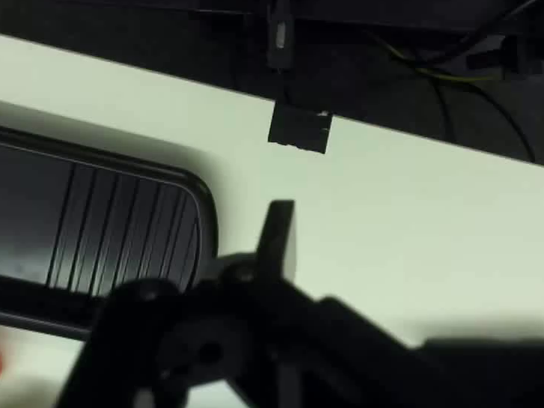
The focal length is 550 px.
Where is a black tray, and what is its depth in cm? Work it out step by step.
Location: (27, 219)
Endpoints: (23, 327), (66, 143)
Apparent span = √((66 - 23)² + (327 - 143)²) = 189 px
Physical span ≈ 15.7 cm
Distance = focal length × physical span / apparent span = 550 × 15.7 / 189 = 45.7 cm
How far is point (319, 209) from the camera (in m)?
0.481
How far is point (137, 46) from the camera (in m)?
1.209
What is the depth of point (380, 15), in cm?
46.0
